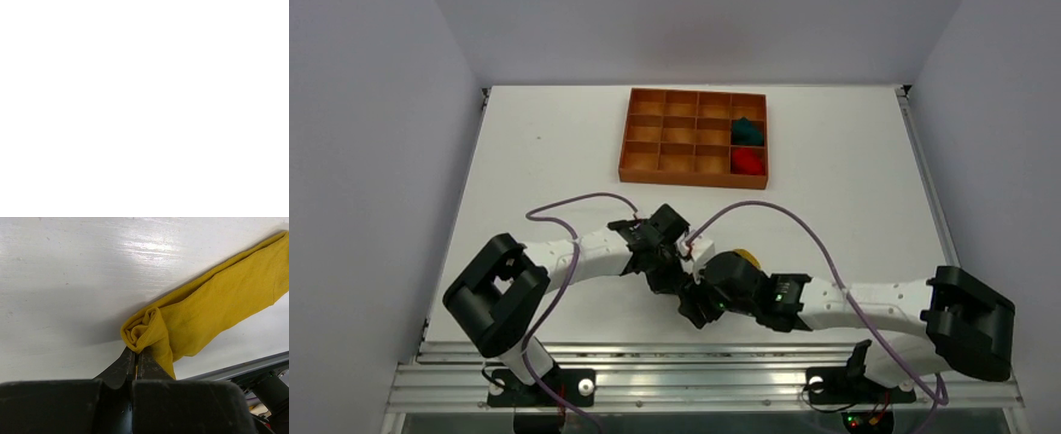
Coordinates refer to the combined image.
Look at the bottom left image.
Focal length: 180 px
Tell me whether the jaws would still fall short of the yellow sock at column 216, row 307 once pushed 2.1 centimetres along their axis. Yes
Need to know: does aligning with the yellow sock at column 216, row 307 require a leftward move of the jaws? No
